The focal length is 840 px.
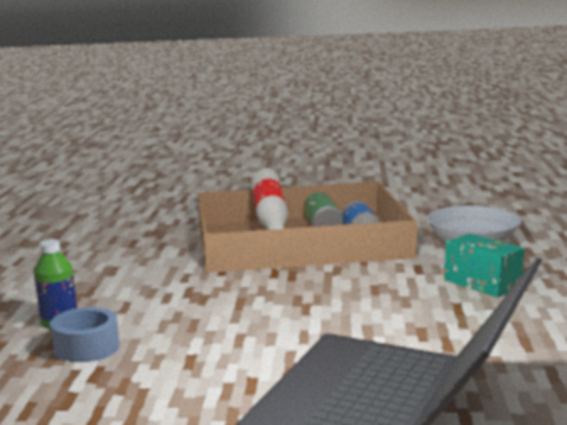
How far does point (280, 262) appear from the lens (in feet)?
5.24

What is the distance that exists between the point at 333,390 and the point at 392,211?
2.352 feet

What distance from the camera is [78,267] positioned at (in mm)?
1623

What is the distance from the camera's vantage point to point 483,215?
1766 mm

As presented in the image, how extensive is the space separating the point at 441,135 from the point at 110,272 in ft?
4.62

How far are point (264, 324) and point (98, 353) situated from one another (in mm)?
276

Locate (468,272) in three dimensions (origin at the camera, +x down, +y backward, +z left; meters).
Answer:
(0.105, -1.475, -0.315)

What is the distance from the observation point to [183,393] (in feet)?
3.71

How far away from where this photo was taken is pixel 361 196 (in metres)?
1.90

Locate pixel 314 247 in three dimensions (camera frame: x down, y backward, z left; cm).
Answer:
(6.6, -159.7, -5.8)

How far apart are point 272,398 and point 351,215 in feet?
2.30

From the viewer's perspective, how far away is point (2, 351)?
1262mm

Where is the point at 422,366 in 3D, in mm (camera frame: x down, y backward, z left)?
(215, -1176, -194)

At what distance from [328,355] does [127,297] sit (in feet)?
1.41

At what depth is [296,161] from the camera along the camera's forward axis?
242.6cm

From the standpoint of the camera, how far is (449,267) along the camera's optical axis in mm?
1504

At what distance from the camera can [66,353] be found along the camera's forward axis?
122.2 centimetres
